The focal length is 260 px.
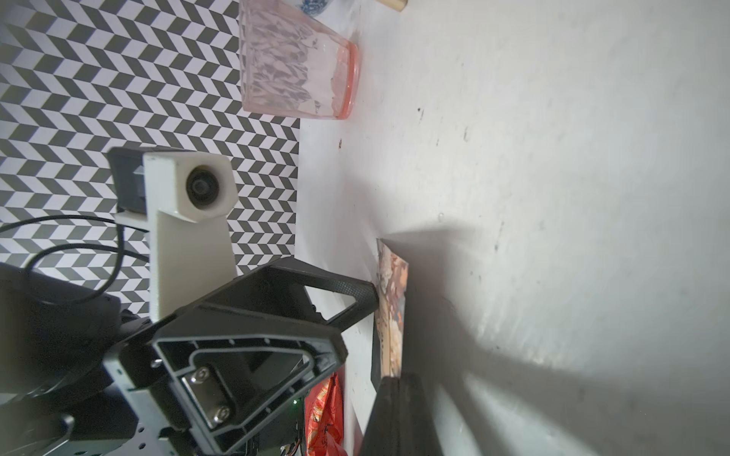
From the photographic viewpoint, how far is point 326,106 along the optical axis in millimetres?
186

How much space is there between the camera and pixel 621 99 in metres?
0.048

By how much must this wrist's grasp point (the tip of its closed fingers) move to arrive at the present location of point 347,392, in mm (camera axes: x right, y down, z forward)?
(-26, 61, 100)

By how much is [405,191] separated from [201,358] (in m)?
0.123

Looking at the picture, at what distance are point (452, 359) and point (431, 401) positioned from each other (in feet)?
0.080

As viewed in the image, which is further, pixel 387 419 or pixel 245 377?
pixel 245 377

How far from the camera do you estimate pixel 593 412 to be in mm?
55

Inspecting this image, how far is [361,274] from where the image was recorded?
0.168 m

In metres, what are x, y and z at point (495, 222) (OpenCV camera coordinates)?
(0.032, -0.004, 0.071)

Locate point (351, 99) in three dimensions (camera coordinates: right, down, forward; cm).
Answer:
(-2.1, -9.3, 18.5)

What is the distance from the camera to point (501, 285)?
71 mm

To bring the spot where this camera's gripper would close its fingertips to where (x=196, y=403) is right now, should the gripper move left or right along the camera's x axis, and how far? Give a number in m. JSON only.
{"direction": "left", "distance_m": 0.089}

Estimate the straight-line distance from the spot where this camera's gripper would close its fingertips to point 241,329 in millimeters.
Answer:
69

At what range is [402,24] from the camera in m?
0.117

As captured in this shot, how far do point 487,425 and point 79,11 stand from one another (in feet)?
2.237

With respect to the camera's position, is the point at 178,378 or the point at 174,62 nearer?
the point at 178,378

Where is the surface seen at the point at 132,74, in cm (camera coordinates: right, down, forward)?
(-41.4, -25.3, 42.5)

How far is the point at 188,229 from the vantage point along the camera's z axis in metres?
0.140

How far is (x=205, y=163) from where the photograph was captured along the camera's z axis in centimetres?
13.7

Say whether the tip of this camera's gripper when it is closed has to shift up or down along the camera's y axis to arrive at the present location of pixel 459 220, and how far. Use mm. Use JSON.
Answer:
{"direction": "up", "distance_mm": 56}

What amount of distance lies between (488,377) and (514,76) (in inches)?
3.16

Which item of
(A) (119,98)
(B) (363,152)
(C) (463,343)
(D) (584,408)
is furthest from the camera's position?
(A) (119,98)

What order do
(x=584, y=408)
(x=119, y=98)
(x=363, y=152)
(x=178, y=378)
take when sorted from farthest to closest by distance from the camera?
1. (x=119, y=98)
2. (x=363, y=152)
3. (x=178, y=378)
4. (x=584, y=408)

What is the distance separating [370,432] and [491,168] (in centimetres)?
7.3

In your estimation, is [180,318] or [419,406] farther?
[180,318]

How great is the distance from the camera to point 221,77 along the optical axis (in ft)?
1.539
